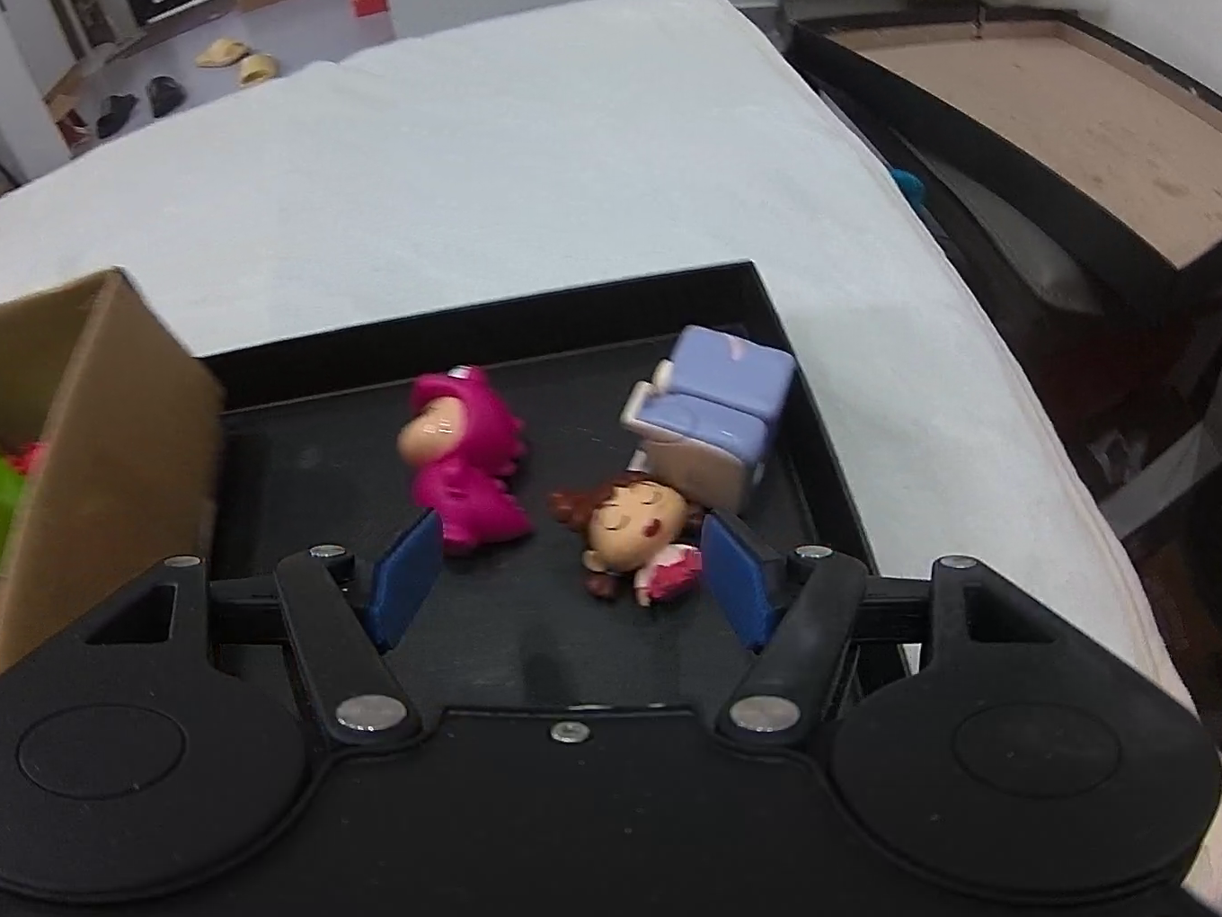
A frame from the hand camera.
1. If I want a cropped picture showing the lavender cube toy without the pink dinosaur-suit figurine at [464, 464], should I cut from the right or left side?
Left
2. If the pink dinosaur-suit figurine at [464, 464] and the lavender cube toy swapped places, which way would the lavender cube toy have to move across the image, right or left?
Left
